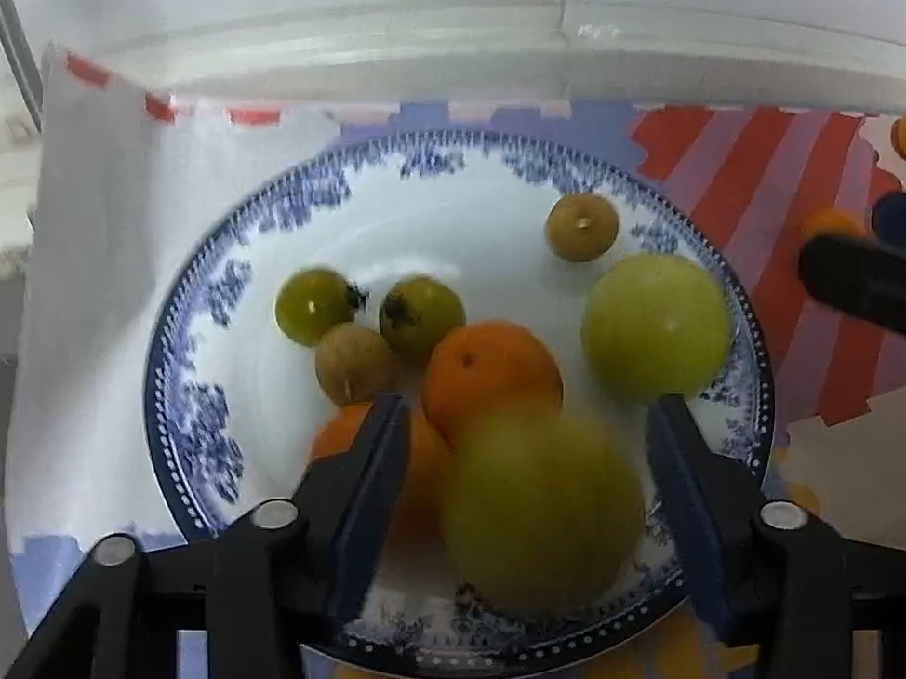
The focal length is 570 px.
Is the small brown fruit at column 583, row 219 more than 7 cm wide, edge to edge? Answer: no
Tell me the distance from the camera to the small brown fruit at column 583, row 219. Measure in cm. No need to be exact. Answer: The small brown fruit at column 583, row 219 sits about 21 cm away.
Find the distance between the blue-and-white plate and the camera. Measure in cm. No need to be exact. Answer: 24 cm, roughly.
